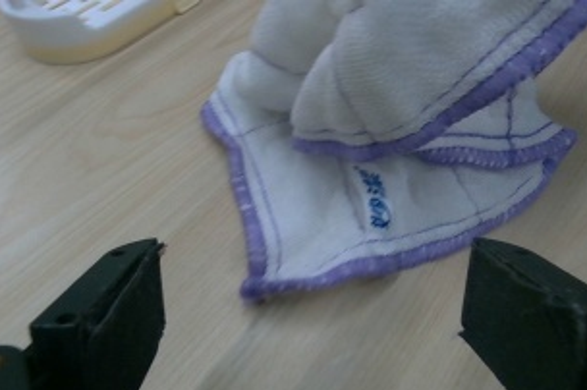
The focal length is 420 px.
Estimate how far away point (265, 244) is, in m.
0.146
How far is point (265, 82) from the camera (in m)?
0.165
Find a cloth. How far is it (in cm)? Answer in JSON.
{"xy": [356, 207], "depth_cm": 15.3}
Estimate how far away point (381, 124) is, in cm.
11.3
